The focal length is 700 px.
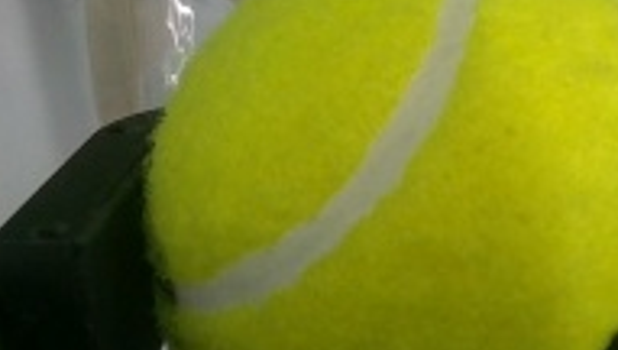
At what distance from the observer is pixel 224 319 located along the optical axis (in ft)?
0.239

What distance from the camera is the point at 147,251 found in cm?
8.6

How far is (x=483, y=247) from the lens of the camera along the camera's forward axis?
6.2 cm

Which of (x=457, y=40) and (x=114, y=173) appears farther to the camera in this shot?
(x=114, y=173)

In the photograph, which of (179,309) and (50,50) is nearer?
(179,309)

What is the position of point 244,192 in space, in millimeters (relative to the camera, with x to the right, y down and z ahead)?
(-6, 2, 71)

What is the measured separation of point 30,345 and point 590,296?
0.057 metres

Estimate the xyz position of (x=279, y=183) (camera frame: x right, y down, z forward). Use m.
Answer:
(-0.003, 0.001, 0.068)

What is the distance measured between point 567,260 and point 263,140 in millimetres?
31

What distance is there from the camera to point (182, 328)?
0.259ft

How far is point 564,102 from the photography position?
6.4 cm

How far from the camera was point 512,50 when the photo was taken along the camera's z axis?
0.214ft

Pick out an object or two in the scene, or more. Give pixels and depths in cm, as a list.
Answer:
- ball (448, 218): 6.2 cm

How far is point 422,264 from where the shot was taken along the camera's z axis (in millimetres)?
63

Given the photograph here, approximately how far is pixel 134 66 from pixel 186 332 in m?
0.096

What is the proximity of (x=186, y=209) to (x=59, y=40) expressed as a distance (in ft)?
0.934

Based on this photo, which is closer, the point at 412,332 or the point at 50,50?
the point at 412,332

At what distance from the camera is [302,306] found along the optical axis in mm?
67
